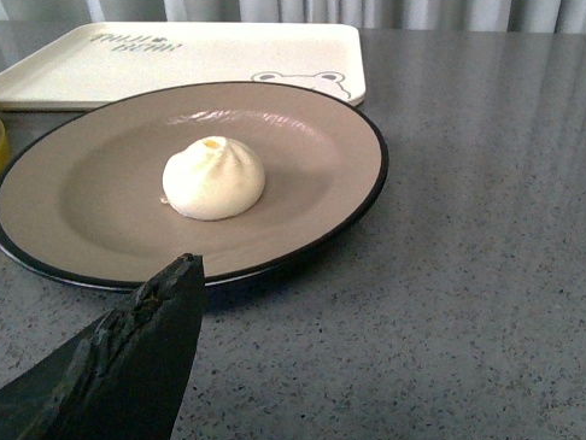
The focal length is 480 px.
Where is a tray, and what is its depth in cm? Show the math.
Position in the image: (100, 64)
Opposite edges: (8, 68), (360, 60)
Apparent size = sqrt((360 - 8)^2 + (68 - 60)^2) = 352 px
Actual size ≈ 39.2 cm
Distance = focal length * actual size / apparent size = 480 * 39.2 / 352 = 53.5 cm
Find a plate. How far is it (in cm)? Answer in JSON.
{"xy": [78, 212], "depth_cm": 26.8}
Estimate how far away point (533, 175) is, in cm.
36.7
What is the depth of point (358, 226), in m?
0.31
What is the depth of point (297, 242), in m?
0.23
